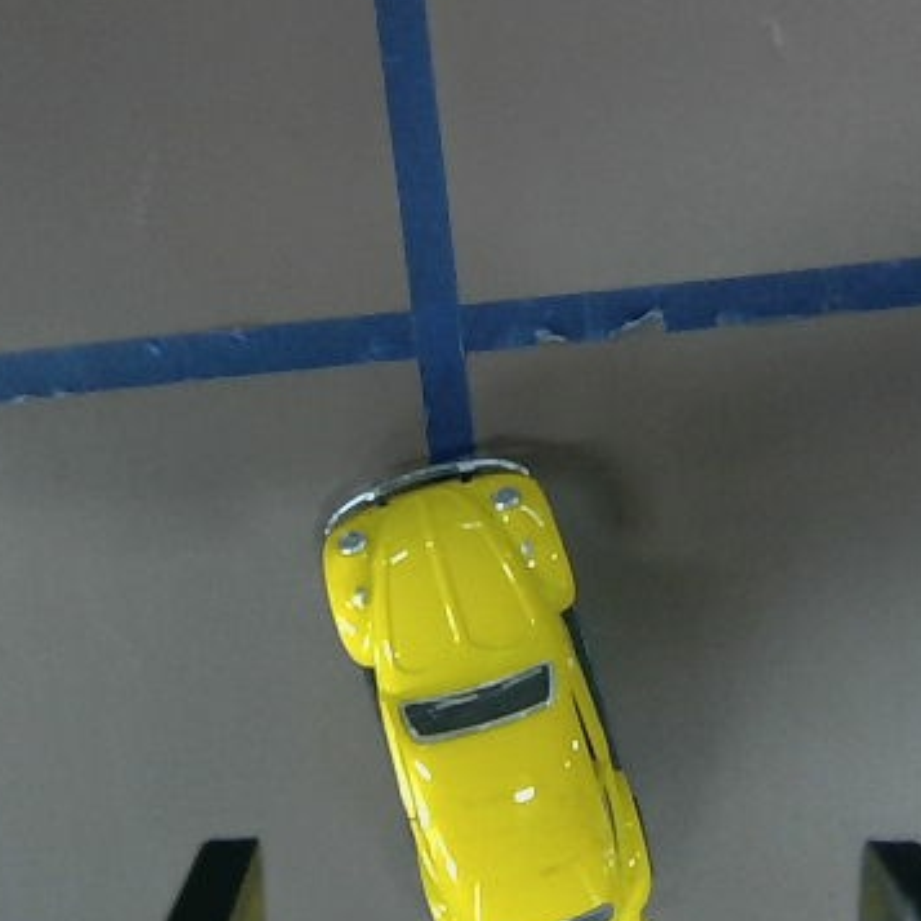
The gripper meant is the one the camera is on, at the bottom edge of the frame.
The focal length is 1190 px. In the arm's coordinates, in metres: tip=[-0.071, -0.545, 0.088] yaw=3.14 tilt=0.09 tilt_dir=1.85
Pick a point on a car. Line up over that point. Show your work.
Car: pixel (447, 568)
Going straight down, the gripper lands at: (526, 728)
Error right in the image: about -0.013 m
Error up in the image: about 0.028 m
Image right, in the arm's axes = (cos(yaw), sin(yaw)) = (cos(3.14), sin(3.14)) = (-1.000, 0.002)
Image up, in the arm's axes = (-sin(yaw), cos(yaw)) = (-0.002, -1.000)
Move = error right * image right + error up * image up = -0.013 * (-1.000, 0.002) + 0.028 * (-0.002, -1.000) = (0.013, -0.028) m
Target = tip + move = (-0.071, -0.545) + (0.013, -0.028) = (-0.058, -0.573) m
Length of the move = sqrt(0.013^2 + (-0.028)^2) = 0.031 m
Lined up before moving (within 0.02 m)? 0.031 >= 0.02, so no
